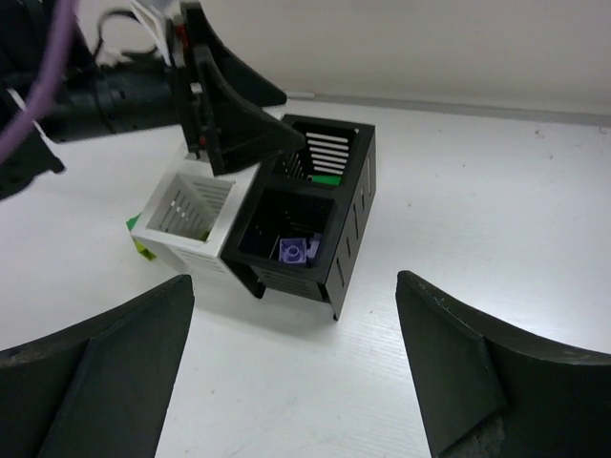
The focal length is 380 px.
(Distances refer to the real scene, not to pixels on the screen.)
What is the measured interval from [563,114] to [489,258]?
26.8cm

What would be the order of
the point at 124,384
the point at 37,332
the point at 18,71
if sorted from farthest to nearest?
the point at 37,332 > the point at 18,71 > the point at 124,384

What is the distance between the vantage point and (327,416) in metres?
0.401

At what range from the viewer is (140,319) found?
102 mm

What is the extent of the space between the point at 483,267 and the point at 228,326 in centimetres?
31.6

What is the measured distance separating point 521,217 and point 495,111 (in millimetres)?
185

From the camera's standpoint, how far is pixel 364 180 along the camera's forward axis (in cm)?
41.6

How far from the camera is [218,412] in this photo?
1.377ft

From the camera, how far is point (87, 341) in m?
0.082

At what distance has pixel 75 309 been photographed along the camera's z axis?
510mm

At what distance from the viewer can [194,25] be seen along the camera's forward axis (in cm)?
31.6

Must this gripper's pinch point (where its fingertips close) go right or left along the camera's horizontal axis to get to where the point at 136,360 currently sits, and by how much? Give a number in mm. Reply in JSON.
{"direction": "left", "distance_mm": 40}

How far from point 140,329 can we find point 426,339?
3.20 inches

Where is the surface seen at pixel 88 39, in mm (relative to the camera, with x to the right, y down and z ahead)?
(-386, -339, 657)

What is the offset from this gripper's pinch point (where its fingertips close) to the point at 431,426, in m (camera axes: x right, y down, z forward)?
(0.041, 0.037, -0.040)

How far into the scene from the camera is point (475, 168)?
20.16 inches

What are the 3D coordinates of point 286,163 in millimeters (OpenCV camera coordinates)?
(-23, -78, 431)

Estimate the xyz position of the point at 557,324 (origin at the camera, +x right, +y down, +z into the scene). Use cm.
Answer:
(27.1, 10.1, 40.5)

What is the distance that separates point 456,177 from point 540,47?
7.58 inches

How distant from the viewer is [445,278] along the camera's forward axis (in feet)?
1.472

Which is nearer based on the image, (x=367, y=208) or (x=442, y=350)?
(x=442, y=350)

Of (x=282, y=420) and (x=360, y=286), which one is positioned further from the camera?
(x=360, y=286)

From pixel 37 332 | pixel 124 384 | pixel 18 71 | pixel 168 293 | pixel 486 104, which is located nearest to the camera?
pixel 124 384

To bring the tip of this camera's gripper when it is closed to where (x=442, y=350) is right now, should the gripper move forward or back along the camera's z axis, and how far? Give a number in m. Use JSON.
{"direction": "back", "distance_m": 0.051}

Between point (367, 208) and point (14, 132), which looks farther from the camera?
point (367, 208)

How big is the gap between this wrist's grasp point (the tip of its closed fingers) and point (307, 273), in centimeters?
19.1

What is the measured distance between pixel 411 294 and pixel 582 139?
0.529m
